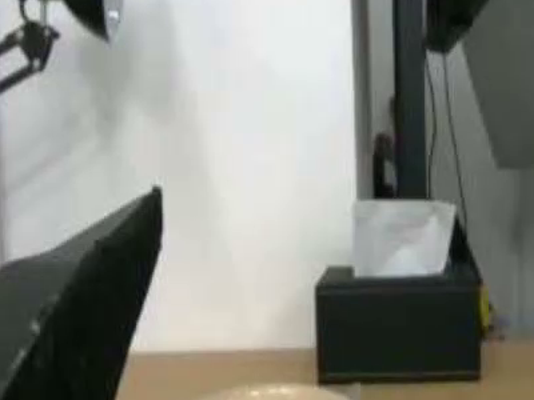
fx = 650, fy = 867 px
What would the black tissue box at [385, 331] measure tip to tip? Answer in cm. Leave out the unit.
19.4

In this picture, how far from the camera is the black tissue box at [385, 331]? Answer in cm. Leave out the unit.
78.3

